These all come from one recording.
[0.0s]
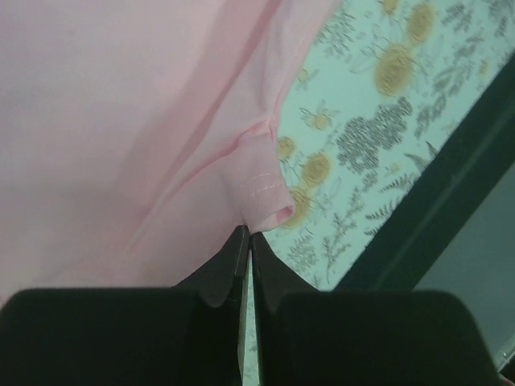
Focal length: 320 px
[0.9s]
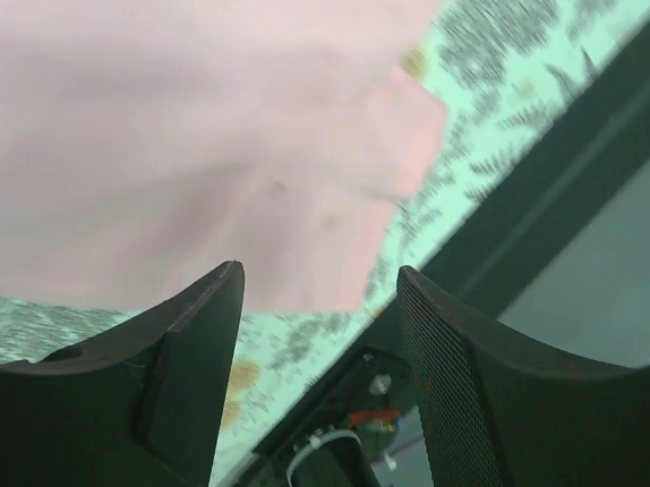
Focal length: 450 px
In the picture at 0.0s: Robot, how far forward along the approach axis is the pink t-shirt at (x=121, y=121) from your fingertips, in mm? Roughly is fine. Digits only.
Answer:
86
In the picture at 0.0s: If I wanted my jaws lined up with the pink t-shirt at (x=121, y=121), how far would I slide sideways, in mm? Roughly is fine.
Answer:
left by 84
